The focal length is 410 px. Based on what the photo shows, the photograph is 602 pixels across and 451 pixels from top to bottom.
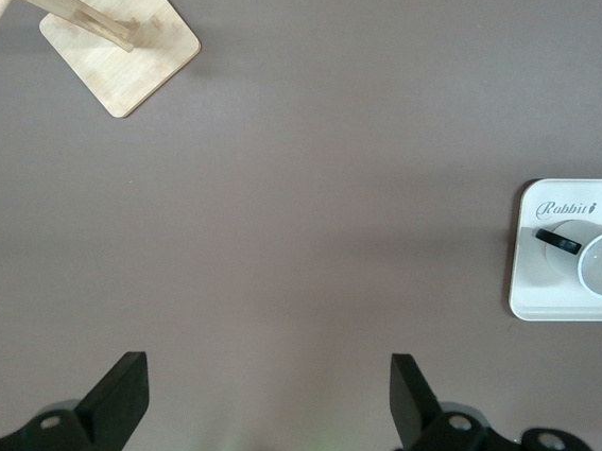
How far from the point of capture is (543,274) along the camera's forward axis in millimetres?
631

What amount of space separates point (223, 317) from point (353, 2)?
0.495m

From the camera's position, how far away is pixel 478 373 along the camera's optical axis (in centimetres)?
67.2

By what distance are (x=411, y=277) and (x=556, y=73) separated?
0.351m

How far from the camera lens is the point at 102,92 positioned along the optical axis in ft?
1.837

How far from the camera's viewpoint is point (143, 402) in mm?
146

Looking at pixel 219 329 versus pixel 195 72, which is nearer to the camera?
pixel 195 72

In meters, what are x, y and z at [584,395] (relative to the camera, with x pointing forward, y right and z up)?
(0.681, 0.466, -0.279)

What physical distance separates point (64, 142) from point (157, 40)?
20.2cm

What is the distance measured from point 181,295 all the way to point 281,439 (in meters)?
0.304

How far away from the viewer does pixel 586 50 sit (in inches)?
22.10

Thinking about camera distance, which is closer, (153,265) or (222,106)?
(222,106)

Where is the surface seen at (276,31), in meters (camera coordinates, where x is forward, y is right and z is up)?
(0.554, -0.033, 0.264)

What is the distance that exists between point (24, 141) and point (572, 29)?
0.783 metres

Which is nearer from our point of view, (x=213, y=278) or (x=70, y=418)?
(x=70, y=418)

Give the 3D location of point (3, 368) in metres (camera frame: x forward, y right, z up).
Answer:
(0.666, -0.488, -0.236)

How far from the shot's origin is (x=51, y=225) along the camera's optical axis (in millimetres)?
613

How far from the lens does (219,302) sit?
64.2 cm

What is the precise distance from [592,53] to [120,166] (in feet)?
2.235

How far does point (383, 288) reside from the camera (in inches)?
25.11

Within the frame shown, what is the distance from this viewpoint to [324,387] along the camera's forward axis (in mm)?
676
